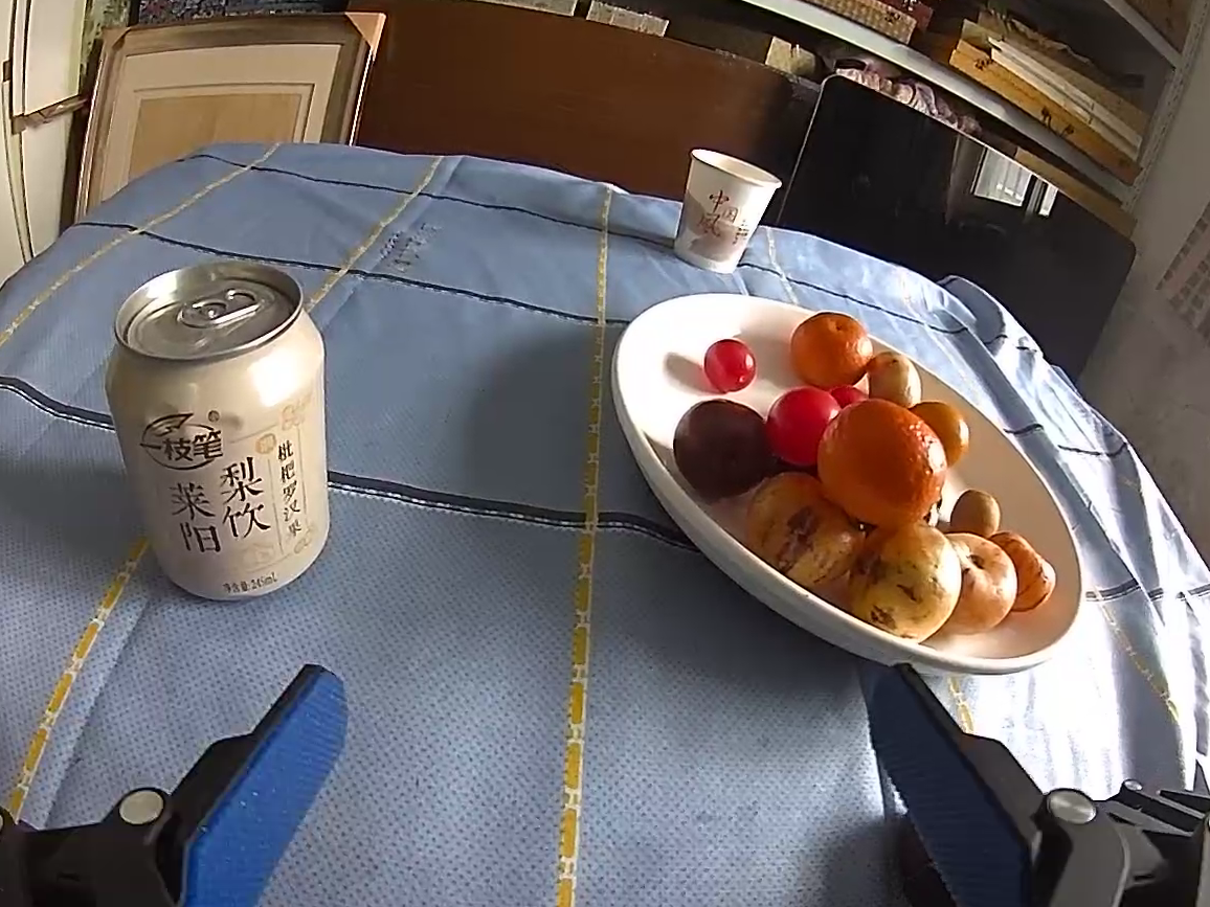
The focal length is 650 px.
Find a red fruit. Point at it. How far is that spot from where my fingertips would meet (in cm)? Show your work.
Where the fingertips would meet: at (605, 661), depth ≈ 13.1 cm
Red fruit: at (799, 415), depth ≈ 23.1 cm
Ahead = object depth − fingertip depth = 23.1 − 13.1 = 10.0 cm
Right of the fingertips ≈ 7.2 cm
Down from the fingertips ≈ -6.4 cm
Total distance = √(ahead² + right² + down²) = √(10.0² + 7.2² + (-6.4)²) = 13.9 cm
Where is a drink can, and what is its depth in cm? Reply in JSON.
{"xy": [217, 363], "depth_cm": 13.0}
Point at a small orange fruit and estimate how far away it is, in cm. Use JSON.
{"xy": [833, 349], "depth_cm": 33.7}
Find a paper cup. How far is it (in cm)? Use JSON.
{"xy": [729, 194], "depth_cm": 43.3}
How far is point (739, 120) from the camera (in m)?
1.109
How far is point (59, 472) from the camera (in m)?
0.187
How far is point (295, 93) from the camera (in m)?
0.950
